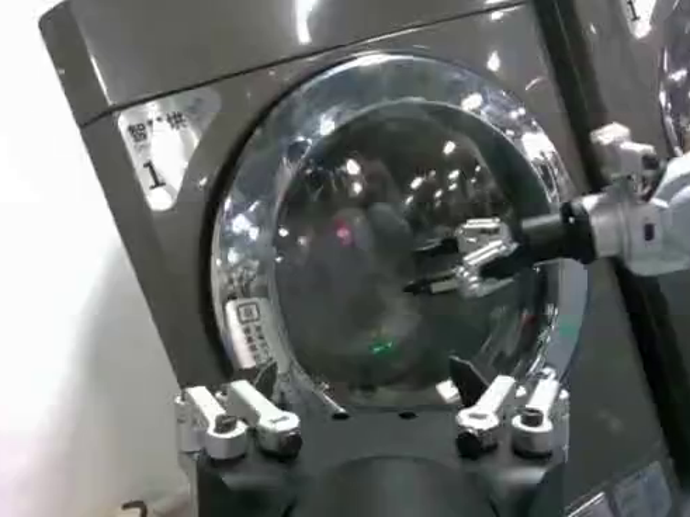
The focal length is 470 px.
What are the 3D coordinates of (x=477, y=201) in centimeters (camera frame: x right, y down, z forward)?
(18.4, -7.9, 64.8)

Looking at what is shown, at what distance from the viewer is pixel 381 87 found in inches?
23.22

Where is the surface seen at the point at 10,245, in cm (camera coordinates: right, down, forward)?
(-85.2, -3.4, 117.7)

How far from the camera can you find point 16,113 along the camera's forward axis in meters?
1.180

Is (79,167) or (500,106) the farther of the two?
(79,167)

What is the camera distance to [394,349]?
0.623m

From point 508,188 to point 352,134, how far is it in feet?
0.775

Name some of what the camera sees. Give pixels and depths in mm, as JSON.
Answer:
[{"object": "door", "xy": [388, 239], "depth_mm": 621}]

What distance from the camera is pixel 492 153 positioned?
64.3 cm

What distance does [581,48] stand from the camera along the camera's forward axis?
72.2 cm

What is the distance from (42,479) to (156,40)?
47.06 inches

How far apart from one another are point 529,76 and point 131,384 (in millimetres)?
1197

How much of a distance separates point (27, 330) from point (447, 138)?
115.8 cm

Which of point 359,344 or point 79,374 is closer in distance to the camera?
point 359,344

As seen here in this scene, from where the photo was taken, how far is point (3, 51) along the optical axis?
1.170 m

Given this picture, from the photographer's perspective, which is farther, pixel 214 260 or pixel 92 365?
pixel 92 365

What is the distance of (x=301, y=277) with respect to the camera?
595 mm

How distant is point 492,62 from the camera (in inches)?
26.71
